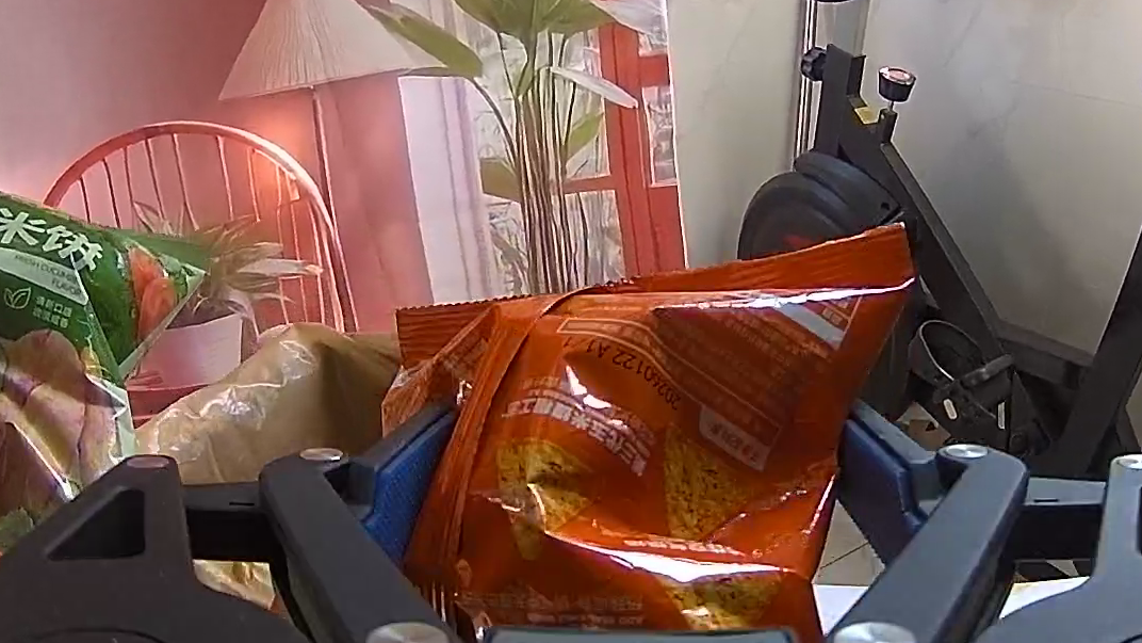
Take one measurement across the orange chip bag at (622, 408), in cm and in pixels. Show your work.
Real size ~ 5.7 cm
Endpoints: (472, 369), (835, 464)
Size in the image = sqrt((835 - 472)**2 + (464 - 369)**2) = 375 px
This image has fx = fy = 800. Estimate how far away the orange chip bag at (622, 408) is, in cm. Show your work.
Distance = focal length * real size / size in the image = 800 * 5.7 / 375 = 12.2 cm
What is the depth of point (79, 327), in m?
0.190
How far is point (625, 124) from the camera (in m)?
1.097
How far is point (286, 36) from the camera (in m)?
0.843
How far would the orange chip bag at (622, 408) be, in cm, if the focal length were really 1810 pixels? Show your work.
Distance = focal length * real size / size in the image = 1810 * 5.7 / 375 = 27.5 cm
